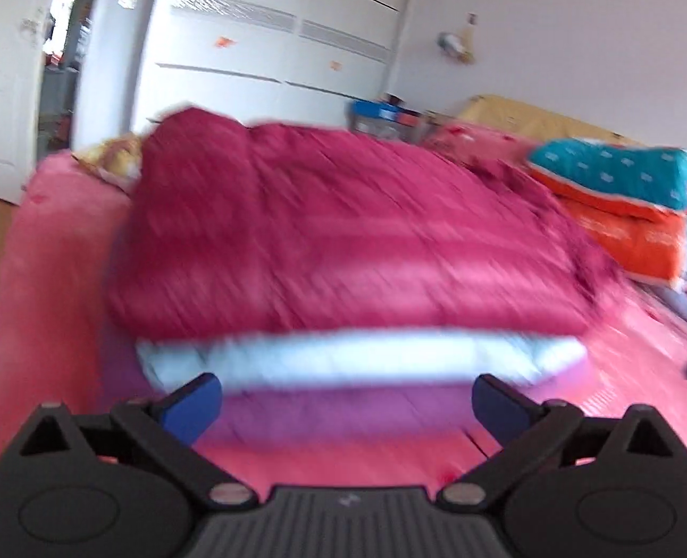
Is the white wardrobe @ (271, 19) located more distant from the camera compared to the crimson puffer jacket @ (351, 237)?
yes
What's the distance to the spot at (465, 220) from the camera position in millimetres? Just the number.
274
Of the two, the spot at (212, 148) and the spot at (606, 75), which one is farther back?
spot at (606, 75)
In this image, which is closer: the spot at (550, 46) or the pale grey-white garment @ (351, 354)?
pale grey-white garment @ (351, 354)
